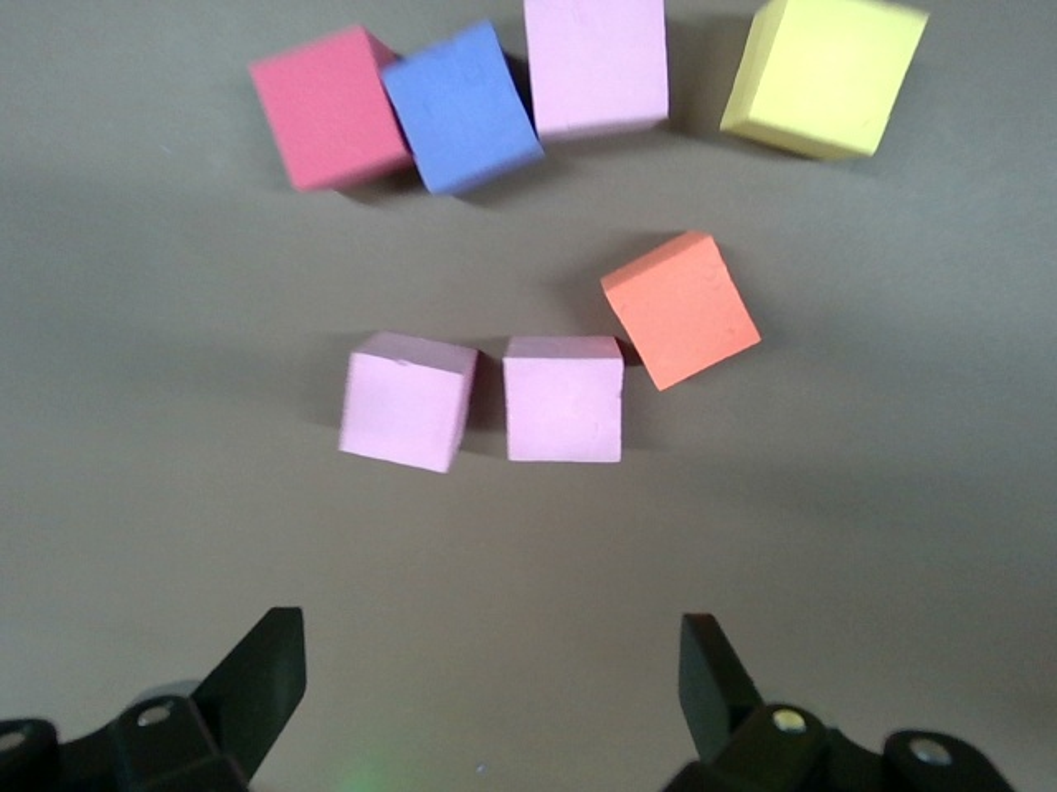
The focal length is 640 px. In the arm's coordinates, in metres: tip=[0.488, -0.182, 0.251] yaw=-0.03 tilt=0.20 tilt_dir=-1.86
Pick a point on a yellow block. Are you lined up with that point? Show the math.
Yellow block: pixel (828, 61)
Spot straight below the gripper: (532, 418)
Error right in the picture ≈ 0.141 m
Error up in the picture ≈ 0.172 m
Picture right, in the arm's axes = (cos(yaw), sin(yaw)) = (cos(-0.03), sin(-0.03)) = (1.000, -0.030)
Picture up, in the arm's axes = (-sin(yaw), cos(yaw)) = (0.030, 1.000)
Move = error right × picture right + error up × picture up = 0.141 × (1.000, -0.030) + 0.172 × (0.030, 1.000) = (0.146, 0.168) m
Goal = tip + move = (0.488, -0.182) + (0.146, 0.168) = (0.634, -0.014) m
Distance to move = √(0.146² + 0.168²) = 0.223 m
Lined up (within 0.02 m)? 0.223 ≥ 0.02, so no
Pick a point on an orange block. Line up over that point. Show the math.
Orange block: pixel (677, 304)
Spot straight below the gripper: (532, 418)
Error right in the picture ≈ 0.077 m
Error up in the picture ≈ 0.061 m
Picture right, in the arm's axes = (cos(yaw), sin(yaw)) = (cos(-0.03), sin(-0.03)) = (1.000, -0.030)
Picture up, in the arm's axes = (-sin(yaw), cos(yaw)) = (0.030, 1.000)
Move = error right × picture right + error up × picture up = 0.077 × (1.000, -0.030) + 0.061 × (0.030, 1.000) = (0.079, 0.059) m
Goal = tip + move = (0.488, -0.182) + (0.079, 0.059) = (0.567, -0.123) m
Distance to move = √(0.079² + 0.059²) = 0.099 m
Lined up before the move (within 0.02 m)? 0.099 ≥ 0.02, so no
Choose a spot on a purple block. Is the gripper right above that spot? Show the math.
Purple block: pixel (564, 380)
Spot straight below the gripper: (532, 418)
Error right in the picture ≈ 0.018 m
Error up in the picture ≈ 0.021 m
Picture right, in the arm's axes = (cos(yaw), sin(yaw)) = (cos(-0.03), sin(-0.03)) = (1.000, -0.030)
Picture up, in the arm's axes = (-sin(yaw), cos(yaw)) = (0.030, 1.000)
Move = error right × picture right + error up × picture up = 0.018 × (1.000, -0.030) + 0.021 × (0.030, 1.000) = (0.019, 0.020) m
Goal = tip + move = (0.488, -0.182) + (0.019, 0.020) = (0.507, -0.162) m
Distance to move = √(0.019² + 0.020²) = 0.028 m
Lined up (within 0.02 m)? 0.028 ≥ 0.02, so no
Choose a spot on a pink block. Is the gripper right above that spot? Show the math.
Pink block: pixel (321, 91)
Spot straight below the gripper: (532, 418)
Error right in the picture ≈ -0.098 m
Error up in the picture ≈ 0.167 m
Picture right, in the arm's axes = (cos(yaw), sin(yaw)) = (cos(-0.03), sin(-0.03)) = (1.000, -0.030)
Picture up, in the arm's axes = (-sin(yaw), cos(yaw)) = (0.030, 1.000)
Move = error right × picture right + error up × picture up = -0.098 × (1.000, -0.030) + 0.167 × (0.030, 1.000) = (-0.093, 0.170) m
Goal = tip + move = (0.488, -0.182) + (-0.093, 0.170) = (0.395, -0.012) m
Distance to move = √((-0.093)² + 0.170²) = 0.194 m
Lined up (within 0.02 m)? 0.194 ≥ 0.02, so no
